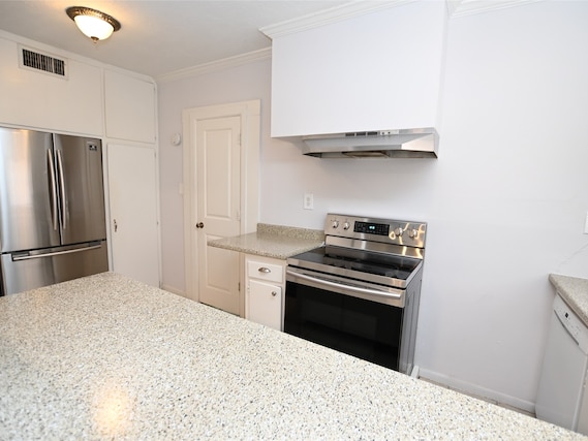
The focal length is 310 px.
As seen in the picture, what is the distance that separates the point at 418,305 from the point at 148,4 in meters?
2.59

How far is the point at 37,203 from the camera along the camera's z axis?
8.33 ft

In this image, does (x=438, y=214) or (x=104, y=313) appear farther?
(x=438, y=214)

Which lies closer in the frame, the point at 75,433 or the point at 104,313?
the point at 75,433

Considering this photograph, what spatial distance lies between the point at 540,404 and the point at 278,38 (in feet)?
9.09

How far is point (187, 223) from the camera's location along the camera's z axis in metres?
3.35

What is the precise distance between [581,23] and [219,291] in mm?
3295

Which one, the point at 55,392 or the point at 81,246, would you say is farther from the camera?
the point at 81,246

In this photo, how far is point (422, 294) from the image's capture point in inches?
82.5

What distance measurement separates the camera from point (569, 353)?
1.35 m

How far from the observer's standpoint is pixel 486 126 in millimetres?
1802

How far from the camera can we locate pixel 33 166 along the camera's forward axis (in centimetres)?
251

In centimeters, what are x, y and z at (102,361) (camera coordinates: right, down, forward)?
(-47, 35, 78)

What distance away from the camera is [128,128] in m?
3.22

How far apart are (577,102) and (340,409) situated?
2.01m

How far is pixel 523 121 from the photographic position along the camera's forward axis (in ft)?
5.61

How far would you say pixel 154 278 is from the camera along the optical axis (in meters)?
3.60

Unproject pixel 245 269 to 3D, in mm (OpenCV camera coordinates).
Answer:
(-333, 337, 2142)

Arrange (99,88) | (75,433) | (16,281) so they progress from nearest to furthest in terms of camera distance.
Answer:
(75,433) → (16,281) → (99,88)

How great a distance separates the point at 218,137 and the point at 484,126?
2242 millimetres

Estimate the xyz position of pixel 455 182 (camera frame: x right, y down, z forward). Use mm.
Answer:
(1037, -245, 1924)

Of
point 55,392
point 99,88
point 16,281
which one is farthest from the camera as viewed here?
point 99,88

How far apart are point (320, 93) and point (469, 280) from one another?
154cm
